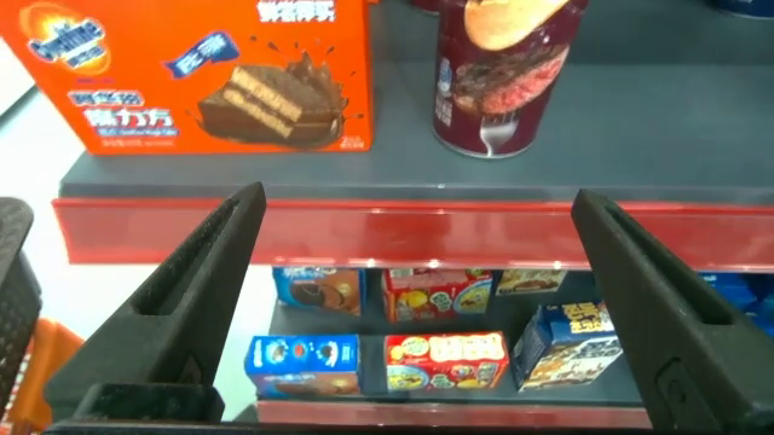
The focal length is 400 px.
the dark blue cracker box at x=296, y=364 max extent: 13.2 cm
